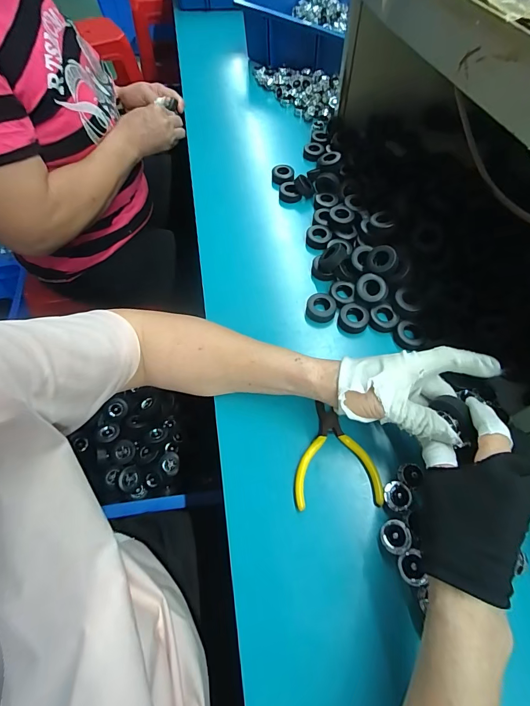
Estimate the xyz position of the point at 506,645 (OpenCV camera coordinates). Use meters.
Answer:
(0.148, 0.173, 0.230)

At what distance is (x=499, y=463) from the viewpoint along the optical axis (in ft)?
0.807

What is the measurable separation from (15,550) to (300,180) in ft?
1.751

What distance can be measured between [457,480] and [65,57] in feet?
2.312

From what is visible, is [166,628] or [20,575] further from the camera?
[166,628]

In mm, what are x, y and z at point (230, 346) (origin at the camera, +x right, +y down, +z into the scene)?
(-33, -12, 358)

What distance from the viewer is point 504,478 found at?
0.792 feet

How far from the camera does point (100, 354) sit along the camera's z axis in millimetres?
319

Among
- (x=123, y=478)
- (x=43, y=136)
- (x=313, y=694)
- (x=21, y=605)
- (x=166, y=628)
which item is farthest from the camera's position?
(x=123, y=478)

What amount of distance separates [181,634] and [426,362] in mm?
341

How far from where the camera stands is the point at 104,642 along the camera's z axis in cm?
28.8

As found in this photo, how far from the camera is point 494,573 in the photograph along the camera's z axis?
233mm

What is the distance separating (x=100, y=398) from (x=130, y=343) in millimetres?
56

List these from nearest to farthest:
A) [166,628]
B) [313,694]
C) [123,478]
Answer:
[313,694] → [166,628] → [123,478]

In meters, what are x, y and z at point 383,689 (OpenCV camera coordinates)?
(0.085, 0.232, 0.278)

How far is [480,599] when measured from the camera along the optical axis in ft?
0.755

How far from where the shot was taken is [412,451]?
0.362m

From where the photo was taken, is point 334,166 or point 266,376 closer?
point 266,376

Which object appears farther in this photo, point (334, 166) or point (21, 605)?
point (334, 166)

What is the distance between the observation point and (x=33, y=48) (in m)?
0.416

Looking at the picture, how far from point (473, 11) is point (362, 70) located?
0.297 meters

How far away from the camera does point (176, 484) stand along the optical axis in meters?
0.607

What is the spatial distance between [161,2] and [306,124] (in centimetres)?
168.1
